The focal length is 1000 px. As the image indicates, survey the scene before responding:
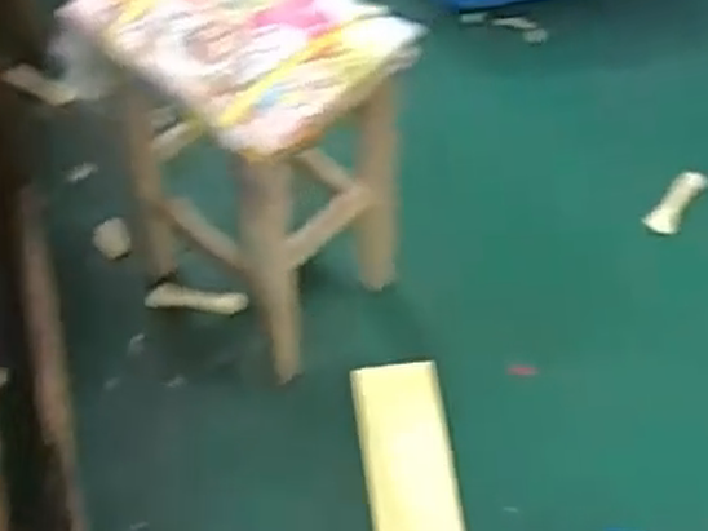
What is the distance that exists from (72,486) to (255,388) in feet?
0.996

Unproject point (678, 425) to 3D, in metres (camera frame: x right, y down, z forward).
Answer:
(0.738, 0.364, 2.319)

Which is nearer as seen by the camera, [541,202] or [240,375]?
[240,375]

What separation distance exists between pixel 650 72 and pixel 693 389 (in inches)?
28.51

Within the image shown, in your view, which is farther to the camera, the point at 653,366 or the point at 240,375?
the point at 653,366

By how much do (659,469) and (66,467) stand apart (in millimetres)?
1471

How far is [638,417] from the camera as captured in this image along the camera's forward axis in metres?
2.343

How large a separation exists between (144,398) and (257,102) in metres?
0.556

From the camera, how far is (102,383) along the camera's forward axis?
148.9cm

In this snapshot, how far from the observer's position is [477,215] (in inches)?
90.58

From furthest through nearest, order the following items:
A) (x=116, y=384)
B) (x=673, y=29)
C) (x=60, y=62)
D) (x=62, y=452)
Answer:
(x=673, y=29)
(x=60, y=62)
(x=116, y=384)
(x=62, y=452)

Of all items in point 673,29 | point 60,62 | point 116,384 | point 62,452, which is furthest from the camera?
point 673,29

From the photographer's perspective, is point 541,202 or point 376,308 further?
point 541,202

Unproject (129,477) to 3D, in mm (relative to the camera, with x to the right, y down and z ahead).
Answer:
(-325, 307, 1444)

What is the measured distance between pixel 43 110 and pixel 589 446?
143.7 cm

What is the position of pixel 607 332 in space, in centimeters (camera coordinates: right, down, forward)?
(58.8, 15.5, 235.2)

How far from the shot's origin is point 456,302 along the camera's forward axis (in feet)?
7.660

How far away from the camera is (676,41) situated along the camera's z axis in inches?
87.36

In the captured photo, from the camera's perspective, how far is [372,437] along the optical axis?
1422mm

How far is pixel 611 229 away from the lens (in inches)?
91.94

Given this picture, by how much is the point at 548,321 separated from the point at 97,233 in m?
1.189

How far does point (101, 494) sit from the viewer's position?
4.701 ft

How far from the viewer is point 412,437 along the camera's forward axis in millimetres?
1412
